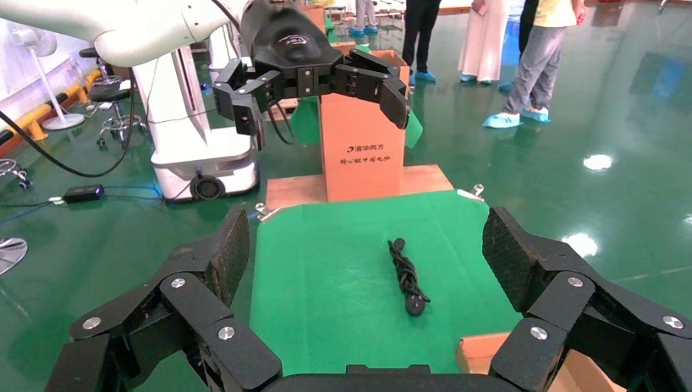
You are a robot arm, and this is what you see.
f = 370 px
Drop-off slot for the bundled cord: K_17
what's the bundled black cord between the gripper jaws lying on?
A green mat
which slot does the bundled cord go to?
K_17
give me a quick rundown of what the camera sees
Black gripper jaws frame a green mat with a bundled black cord on it, and an upright orange box stands behind the mat. A white robot arm with a black gripper reaches in from the upper left. People in blue shoe covers stand in the background on a shiny green floor.
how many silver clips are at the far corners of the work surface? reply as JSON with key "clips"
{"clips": 2}
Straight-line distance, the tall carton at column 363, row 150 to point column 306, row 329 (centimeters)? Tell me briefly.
From the tall carton at column 363, row 150 to point column 306, row 329 it is 123.8 centimeters.
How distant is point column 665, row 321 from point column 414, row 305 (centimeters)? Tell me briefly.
The distance of point column 414, row 305 from point column 665, row 321 is about 61.1 centimeters.
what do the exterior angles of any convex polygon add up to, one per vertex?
They add up to 360 degrees.
